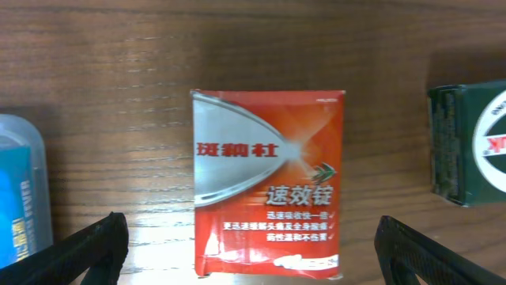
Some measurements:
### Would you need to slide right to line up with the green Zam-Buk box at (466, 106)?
Yes.

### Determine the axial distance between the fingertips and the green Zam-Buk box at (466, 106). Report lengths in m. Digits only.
0.049

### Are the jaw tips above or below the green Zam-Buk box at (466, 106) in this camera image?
Below.

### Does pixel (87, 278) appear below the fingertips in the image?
Yes.

